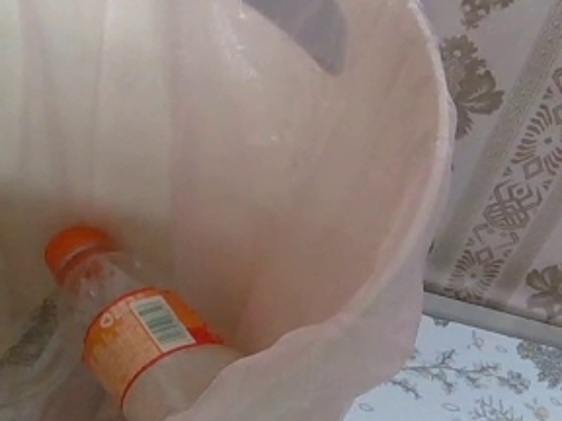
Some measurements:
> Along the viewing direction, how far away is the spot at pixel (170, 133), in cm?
Roughly 34.9 cm.
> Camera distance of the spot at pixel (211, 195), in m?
Roughly 0.355 m.
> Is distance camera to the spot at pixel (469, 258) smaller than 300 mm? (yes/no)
No.
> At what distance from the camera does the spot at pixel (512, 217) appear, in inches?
Roughly 19.3 in.
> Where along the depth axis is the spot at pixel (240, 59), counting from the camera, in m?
Roughly 0.308 m.
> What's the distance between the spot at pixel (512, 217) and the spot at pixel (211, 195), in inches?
Roughly 9.0 in.
